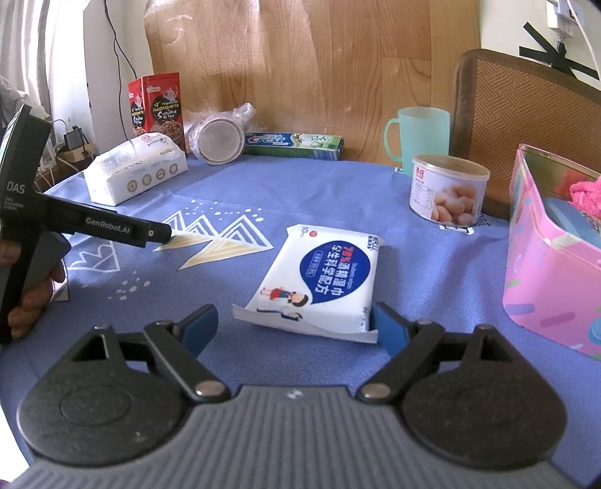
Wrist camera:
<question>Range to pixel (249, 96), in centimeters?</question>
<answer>53.7 cm</answer>
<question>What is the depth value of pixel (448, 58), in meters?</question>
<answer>0.333 m</answer>
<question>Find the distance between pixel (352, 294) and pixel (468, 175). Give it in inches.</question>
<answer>6.4 in</answer>
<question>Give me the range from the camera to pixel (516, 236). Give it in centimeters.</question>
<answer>16.9 cm</answer>
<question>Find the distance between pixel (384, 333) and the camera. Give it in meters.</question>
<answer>0.113 m</answer>
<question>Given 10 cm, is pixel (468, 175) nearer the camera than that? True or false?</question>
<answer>false</answer>
